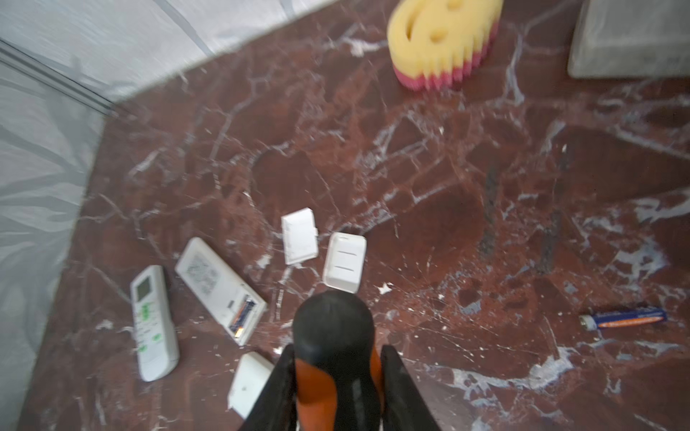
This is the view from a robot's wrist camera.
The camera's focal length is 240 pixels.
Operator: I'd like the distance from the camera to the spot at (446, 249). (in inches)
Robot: Around 9.0 inches.
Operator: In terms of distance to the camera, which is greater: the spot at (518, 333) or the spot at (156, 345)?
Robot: The spot at (156, 345) is the farther one.
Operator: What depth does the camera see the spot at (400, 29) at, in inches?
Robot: About 10.2 inches.
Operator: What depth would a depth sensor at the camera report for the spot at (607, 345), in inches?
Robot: Roughly 6.8 inches.
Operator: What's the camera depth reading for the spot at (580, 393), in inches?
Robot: Around 6.8 inches.
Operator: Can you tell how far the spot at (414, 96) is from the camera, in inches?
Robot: Around 10.9 inches.
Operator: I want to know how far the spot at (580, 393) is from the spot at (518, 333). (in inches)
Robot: That's roughly 1.8 inches.
